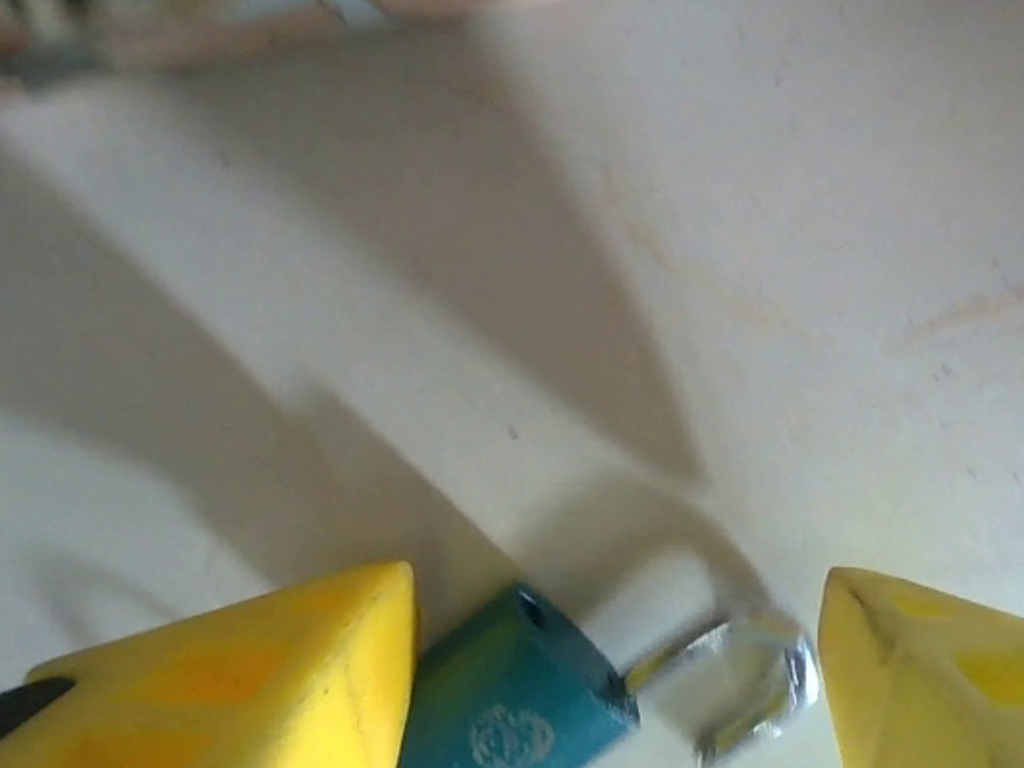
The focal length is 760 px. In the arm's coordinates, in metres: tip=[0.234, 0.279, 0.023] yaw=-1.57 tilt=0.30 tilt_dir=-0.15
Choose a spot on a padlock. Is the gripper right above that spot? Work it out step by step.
Padlock: at (521, 699)
Going straight down, the gripper lands at: (621, 580)
Error right in the image ~ -0.012 m
Error up in the image ~ -0.009 m
Image right, in the arm's axes = (cos(yaw), sin(yaw)) = (cos(-1.57), sin(-1.57)) = (0.001, -1.000)
Image up, in the arm's axes = (-sin(yaw), cos(yaw)) = (1.000, 0.001)
Move = error right * image right + error up * image up = -0.012 * (0.001, -1.000) + (-0.009) * (1.000, 0.001) = (-0.009, 0.012) m
New position = tip + move = (0.234, 0.279) + (-0.009, 0.012) = (0.225, 0.291) m
Distance to move = sqrt((-0.009)**2 + 0.012**2) = 0.015 m
Lined up (within 0.02 m)? 0.015 < 0.02, so yes
